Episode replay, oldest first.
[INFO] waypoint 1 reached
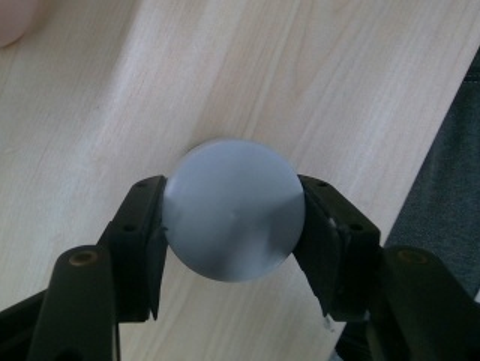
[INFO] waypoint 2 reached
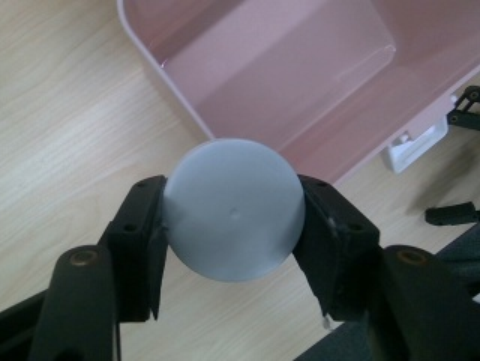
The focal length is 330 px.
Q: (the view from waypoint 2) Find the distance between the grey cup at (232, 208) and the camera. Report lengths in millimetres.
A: 90 millimetres
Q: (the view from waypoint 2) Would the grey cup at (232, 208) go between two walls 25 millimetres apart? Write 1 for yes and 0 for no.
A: 0
